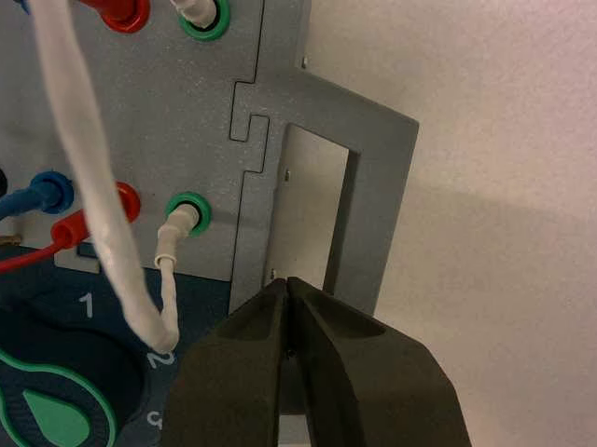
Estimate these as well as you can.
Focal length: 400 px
Point [519, 197] appears at a camera distance of 207 mm.
The depth of point [187, 133] is 114 mm.
From where the picture was taken, point [16, 329] is about 125 mm away.
The image puts point [289, 384] at a depth of 138 mm.
